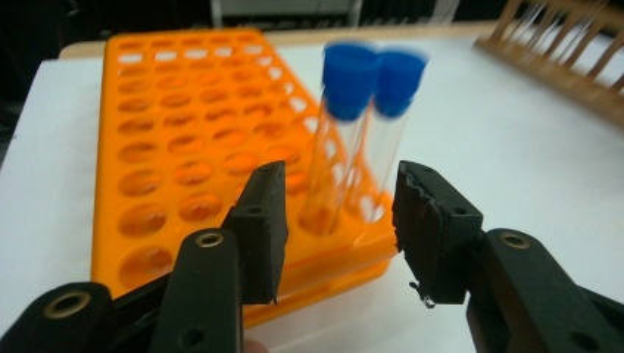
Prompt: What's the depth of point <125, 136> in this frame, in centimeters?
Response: 16.6 cm

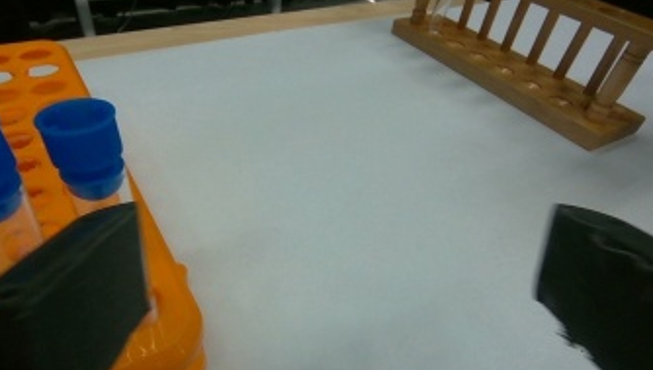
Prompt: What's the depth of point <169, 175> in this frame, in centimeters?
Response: 25.3 cm

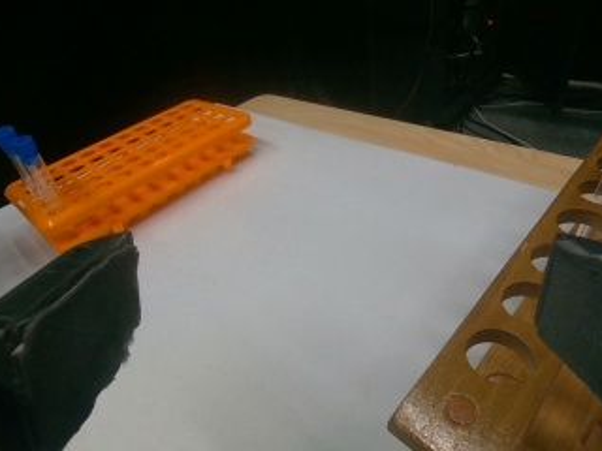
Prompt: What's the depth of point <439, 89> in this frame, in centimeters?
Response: 151.9 cm

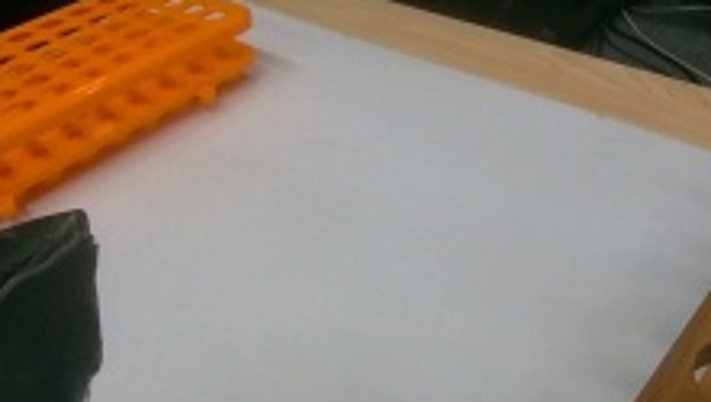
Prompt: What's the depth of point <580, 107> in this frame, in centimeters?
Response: 40.6 cm

